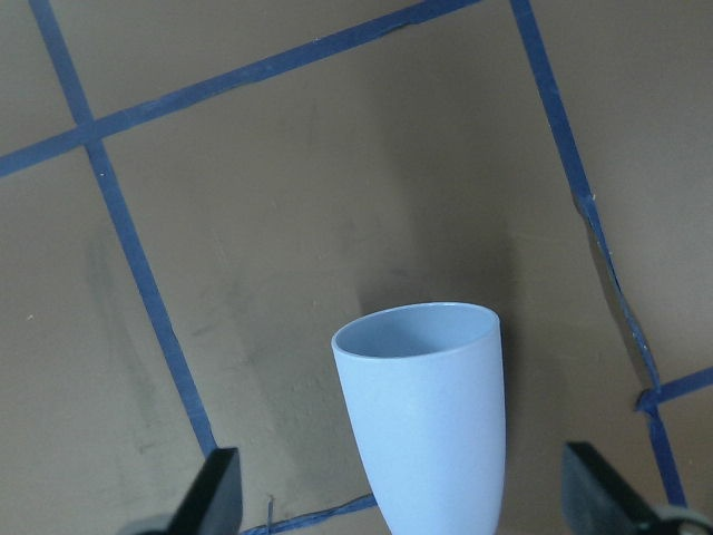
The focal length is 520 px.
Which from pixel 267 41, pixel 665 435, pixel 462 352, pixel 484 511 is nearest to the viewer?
pixel 462 352

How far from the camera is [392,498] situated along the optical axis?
24.0 centimetres

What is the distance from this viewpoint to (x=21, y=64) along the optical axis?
0.878 ft

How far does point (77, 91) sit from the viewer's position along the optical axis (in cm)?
26.9

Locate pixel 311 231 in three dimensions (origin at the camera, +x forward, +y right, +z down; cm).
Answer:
(27.8, -2.5, -2.0)

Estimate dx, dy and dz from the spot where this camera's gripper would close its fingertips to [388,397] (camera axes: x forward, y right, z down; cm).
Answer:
(5.9, 0.1, -0.4)

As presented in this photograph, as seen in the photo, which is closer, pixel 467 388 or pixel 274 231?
pixel 467 388

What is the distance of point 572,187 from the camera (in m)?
0.28

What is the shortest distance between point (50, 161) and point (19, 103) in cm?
3.4

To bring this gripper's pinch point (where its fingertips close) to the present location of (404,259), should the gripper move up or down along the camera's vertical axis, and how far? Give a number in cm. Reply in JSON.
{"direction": "up", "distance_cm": 6.3}

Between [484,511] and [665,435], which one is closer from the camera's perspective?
[484,511]

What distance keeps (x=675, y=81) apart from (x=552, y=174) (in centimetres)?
8.1

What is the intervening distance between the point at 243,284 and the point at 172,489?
0.12m

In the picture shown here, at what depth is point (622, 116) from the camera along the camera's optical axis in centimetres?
27.4

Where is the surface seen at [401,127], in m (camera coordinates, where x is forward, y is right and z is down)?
(0.273, 0.023, -0.075)

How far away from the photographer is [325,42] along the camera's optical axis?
0.27 m

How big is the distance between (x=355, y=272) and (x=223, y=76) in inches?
4.88

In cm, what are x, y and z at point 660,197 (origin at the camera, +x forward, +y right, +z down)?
(27.9, 16.3, -3.9)

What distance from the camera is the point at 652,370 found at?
287mm

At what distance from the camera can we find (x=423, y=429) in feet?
0.72

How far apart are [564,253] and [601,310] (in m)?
0.04

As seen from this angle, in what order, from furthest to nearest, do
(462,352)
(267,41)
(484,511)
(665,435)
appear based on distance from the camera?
(665,435)
(267,41)
(484,511)
(462,352)

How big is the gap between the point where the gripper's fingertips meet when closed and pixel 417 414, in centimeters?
6.0

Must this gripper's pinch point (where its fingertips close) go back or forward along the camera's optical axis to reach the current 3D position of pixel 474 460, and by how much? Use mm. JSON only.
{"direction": "forward", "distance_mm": 68}

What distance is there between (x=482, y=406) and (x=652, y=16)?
0.22 metres

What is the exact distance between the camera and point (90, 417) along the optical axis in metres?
0.28

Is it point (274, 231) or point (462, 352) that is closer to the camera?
point (462, 352)
